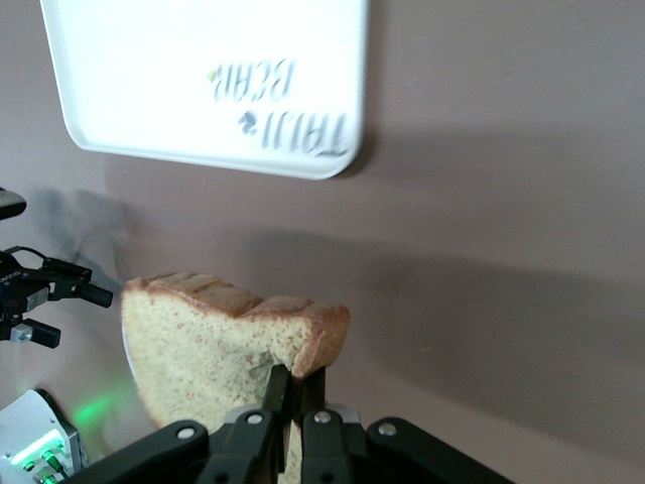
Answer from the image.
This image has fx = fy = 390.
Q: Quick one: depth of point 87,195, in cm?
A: 48.9 centimeters
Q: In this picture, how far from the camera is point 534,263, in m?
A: 0.247 meters
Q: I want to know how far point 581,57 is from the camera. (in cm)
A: 20.6 centimeters
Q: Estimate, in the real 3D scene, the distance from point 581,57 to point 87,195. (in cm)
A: 52.2 centimeters
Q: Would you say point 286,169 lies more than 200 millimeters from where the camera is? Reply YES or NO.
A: YES
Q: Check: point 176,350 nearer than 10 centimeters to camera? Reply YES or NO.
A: NO
